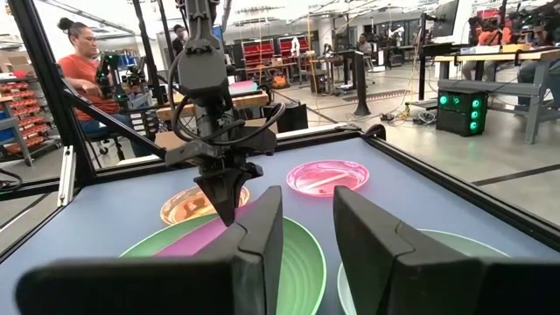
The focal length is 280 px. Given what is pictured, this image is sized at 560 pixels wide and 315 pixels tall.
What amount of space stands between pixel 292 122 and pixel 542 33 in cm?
243.8

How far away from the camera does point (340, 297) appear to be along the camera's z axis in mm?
274

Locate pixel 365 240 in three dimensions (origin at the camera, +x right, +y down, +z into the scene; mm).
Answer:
(23, 22, 75)

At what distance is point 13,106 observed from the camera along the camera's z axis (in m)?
3.478

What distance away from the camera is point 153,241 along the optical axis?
377 mm

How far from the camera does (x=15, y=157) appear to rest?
3.514m

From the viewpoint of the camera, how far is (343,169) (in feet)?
1.982

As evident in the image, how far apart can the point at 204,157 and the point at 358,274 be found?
29.6 cm

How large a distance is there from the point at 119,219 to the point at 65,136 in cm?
30.9

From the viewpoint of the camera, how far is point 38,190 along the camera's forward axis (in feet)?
2.344

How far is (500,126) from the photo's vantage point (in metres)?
3.251

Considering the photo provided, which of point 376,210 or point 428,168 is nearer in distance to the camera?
point 376,210

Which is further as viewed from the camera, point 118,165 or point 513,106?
point 513,106

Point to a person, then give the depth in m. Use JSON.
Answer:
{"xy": [78, 70], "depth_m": 2.168}

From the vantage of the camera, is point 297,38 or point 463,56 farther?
point 297,38

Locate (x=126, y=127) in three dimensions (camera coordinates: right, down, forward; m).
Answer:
(-0.412, -0.081, 0.758)

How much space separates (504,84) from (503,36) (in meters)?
0.472

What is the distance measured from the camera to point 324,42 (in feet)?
15.840
